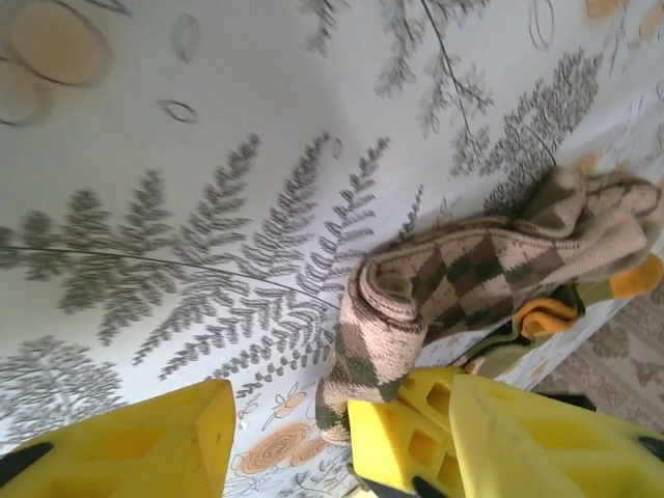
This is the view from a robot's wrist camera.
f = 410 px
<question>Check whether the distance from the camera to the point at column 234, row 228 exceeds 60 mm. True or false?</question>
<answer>true</answer>
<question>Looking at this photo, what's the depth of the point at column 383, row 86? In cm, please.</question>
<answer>9.5 cm</answer>
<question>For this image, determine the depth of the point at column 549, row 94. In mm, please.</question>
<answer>137 mm</answer>
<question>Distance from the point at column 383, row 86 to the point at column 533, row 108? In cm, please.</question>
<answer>7.2 cm</answer>
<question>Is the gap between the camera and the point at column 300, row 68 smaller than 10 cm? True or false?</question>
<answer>true</answer>
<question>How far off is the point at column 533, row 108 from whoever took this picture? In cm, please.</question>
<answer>13.8 cm</answer>
